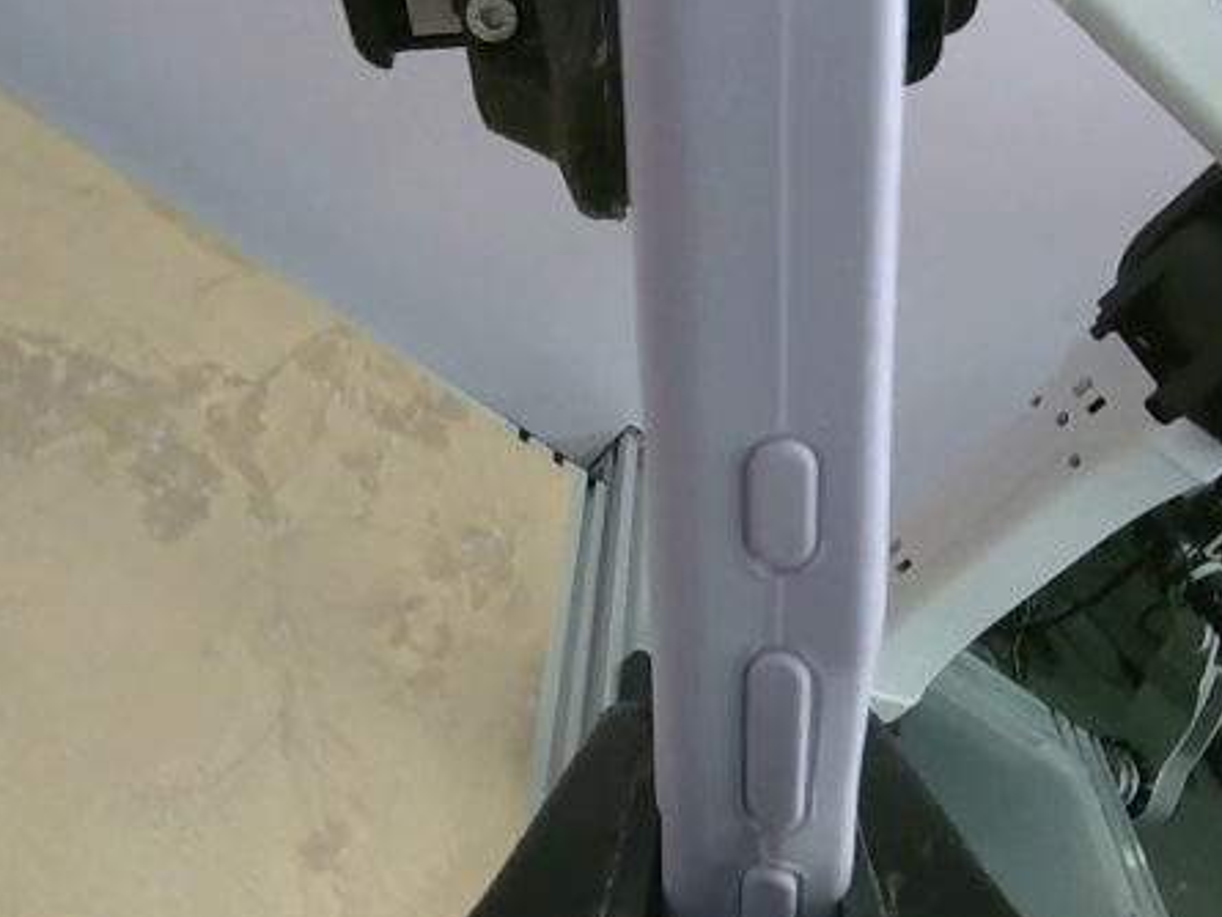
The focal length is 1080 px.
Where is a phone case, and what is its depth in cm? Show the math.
Location: (759, 278)
Opposite edges: (643, 387), (891, 387)
Apparent size = 891 - 643 = 248 px
Real size ~ 1.3 cm
Distance = focal length * real size / apparent size = 1080 * 1.3 / 248 = 5.7 cm
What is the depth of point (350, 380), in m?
0.628
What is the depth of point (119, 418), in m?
0.492
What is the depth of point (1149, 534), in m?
1.737
